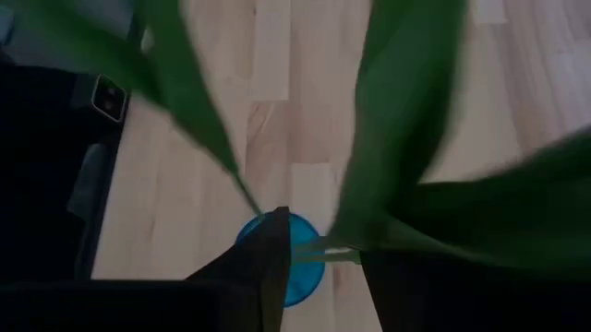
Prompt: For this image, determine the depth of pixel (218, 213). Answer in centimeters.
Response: 31 centimetres.

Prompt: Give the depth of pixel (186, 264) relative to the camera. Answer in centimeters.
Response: 29 centimetres.

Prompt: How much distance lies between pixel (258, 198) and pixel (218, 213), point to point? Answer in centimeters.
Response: 4 centimetres.

